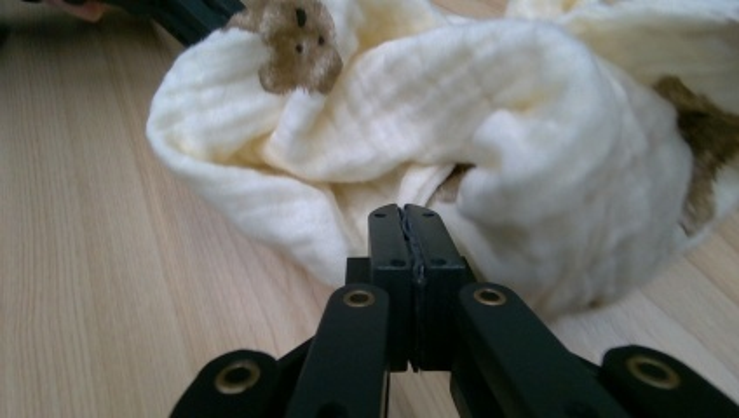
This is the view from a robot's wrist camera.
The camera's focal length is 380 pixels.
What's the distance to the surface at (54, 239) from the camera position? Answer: 6.1 inches.
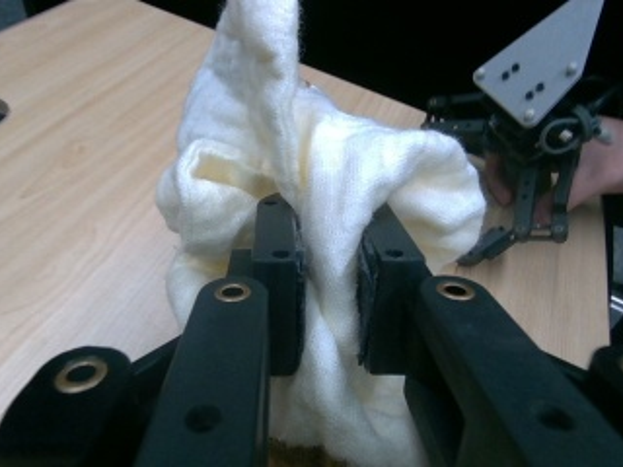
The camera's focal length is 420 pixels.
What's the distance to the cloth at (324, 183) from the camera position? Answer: 3.9 inches.
